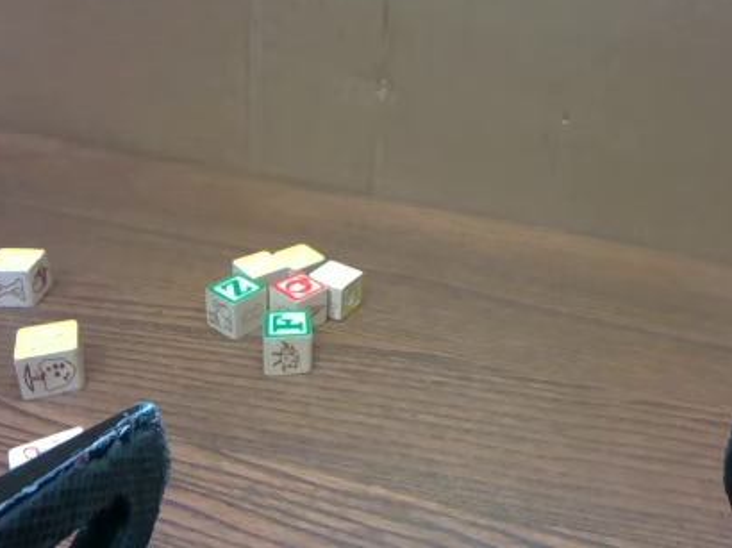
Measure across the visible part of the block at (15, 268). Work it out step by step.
Real size ≈ 4.1 cm
Edge pixels: (15, 249), (15, 306)
Apparent size = 306 - 249 = 57 px
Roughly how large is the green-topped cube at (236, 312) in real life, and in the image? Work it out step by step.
Real size ≈ 4.4 cm
Edge pixels: (236, 275), (236, 338)
Apparent size = 338 - 275 = 63 px
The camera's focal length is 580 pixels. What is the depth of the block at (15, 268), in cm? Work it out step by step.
Depth = focal length · real size / apparent size = 580 · 4.1 / 57 = 41.7 cm
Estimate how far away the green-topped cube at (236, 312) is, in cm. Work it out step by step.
Depth = focal length · real size / apparent size = 580 · 4.4 / 63 = 40.5 cm
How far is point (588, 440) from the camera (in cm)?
36.3
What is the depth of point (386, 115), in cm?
63.6
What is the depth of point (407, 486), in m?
0.313
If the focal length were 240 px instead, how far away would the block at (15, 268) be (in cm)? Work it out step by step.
Depth = focal length · real size / apparent size = 240 · 4.1 / 57 = 17.3 cm
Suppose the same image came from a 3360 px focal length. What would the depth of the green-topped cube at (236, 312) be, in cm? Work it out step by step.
Depth = focal length · real size / apparent size = 3360 · 4.4 / 63 = 234.7 cm
